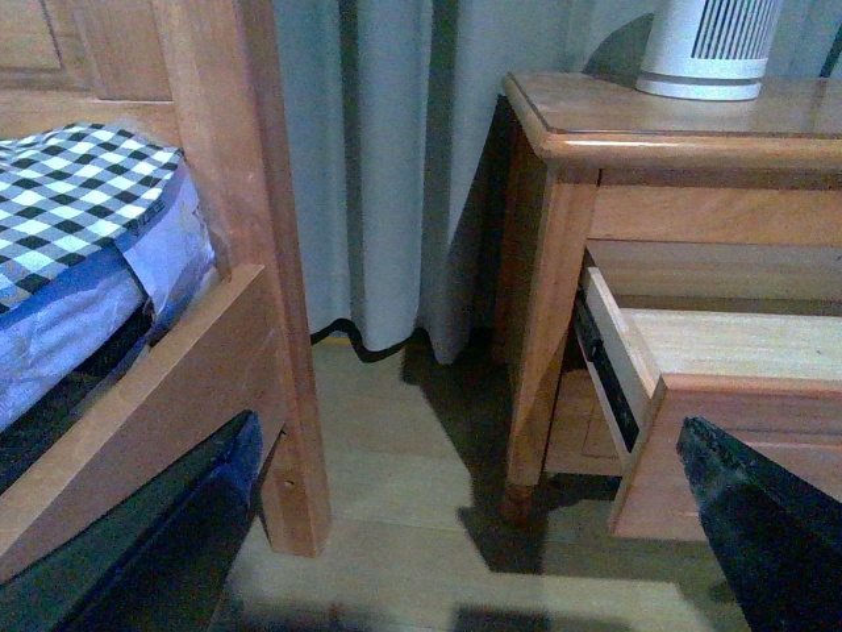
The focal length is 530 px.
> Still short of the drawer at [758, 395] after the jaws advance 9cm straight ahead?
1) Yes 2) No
1
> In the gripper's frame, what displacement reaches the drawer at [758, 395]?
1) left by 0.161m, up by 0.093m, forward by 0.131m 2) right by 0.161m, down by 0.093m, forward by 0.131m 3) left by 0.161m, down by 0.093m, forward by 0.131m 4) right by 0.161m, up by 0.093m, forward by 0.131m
2
